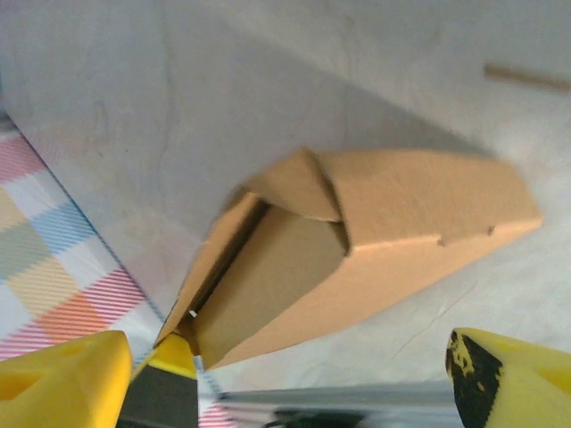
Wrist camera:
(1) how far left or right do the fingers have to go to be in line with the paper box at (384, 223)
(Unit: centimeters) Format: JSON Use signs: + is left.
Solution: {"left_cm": -3.6}
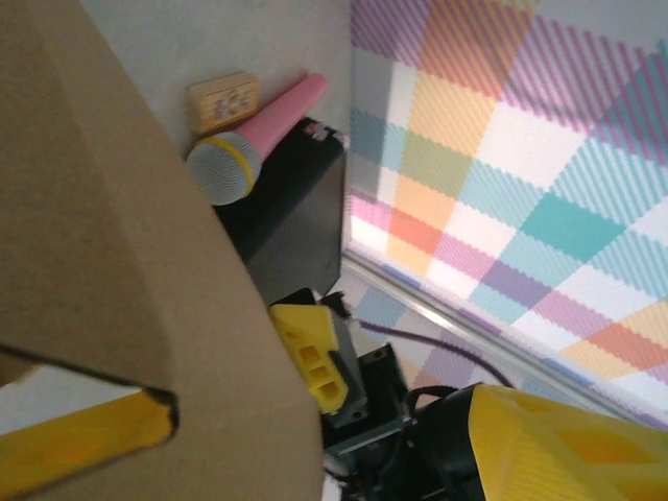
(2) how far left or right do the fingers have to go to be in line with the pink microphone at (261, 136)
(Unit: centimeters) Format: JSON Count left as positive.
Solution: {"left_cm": 5.3}
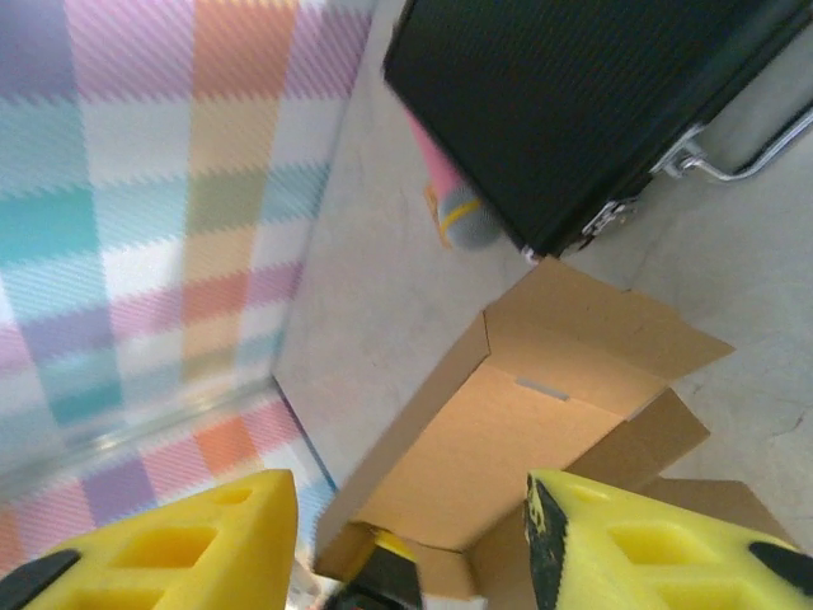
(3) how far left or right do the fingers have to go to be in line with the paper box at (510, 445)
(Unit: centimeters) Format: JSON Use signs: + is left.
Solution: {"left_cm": -7.1}
